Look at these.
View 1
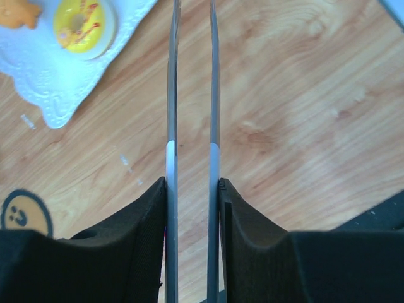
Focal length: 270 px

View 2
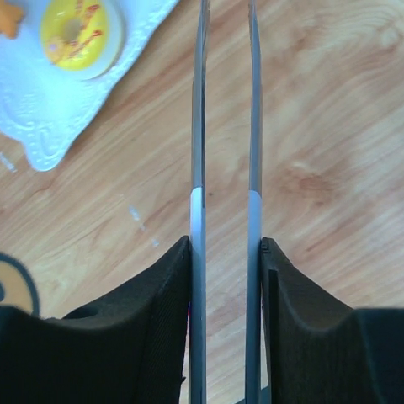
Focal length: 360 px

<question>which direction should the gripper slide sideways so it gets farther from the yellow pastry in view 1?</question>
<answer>Right.</answer>
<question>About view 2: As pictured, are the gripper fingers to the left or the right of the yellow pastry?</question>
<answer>Right.</answer>
